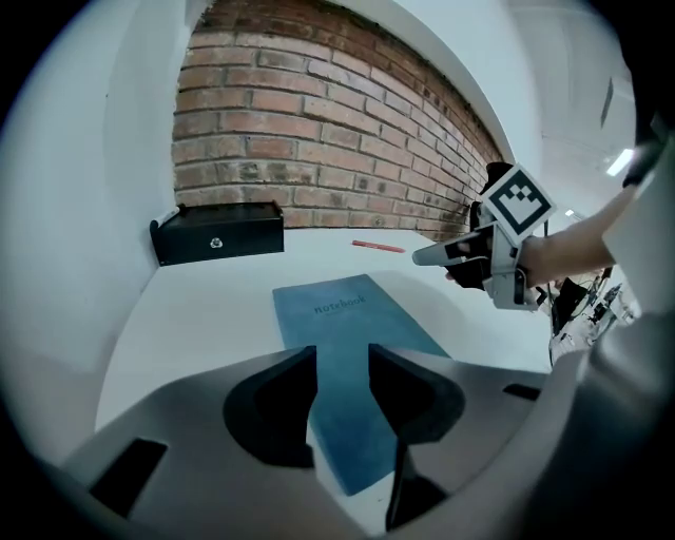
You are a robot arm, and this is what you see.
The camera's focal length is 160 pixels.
the depth at the spot at [457, 288]? Report lengths in centimetres.
Answer: 29.9
So how far away from us is the spot at [224, 176] in this picture? Report lengths in centimetres.
Answer: 28.7
between the spot at [397, 198] and the spot at [220, 351] which is further from camera
Answer: spot at [397, 198]
Distance, the spot at [457, 288] to the spot at [394, 158]? Report lengths in centimetres.
Answer: 44.9
